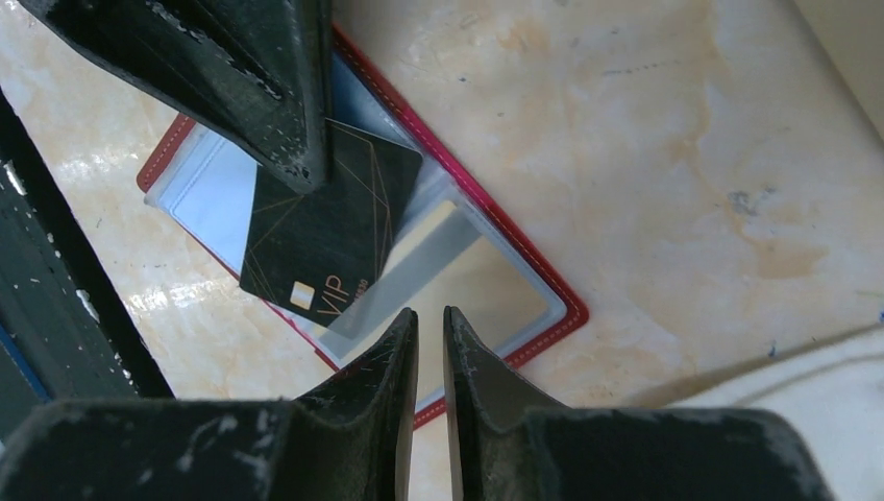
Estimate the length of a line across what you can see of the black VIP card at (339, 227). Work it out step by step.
Real span ≈ 5.5 cm
Endpoints: (254, 196), (391, 246)
Span in the image = √((391 - 254)² + (246 - 196)²) = 146 px
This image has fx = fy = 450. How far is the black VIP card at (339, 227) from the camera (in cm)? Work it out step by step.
Depth = focal length · real span / span in the image = 450 · 5.5 / 146 = 17.0 cm
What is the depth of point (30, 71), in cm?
17.9
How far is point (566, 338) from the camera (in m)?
0.175
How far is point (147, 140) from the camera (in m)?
0.179
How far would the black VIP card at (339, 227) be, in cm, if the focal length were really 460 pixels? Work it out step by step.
Depth = focal length · real span / span in the image = 460 · 5.5 / 146 = 17.3 cm
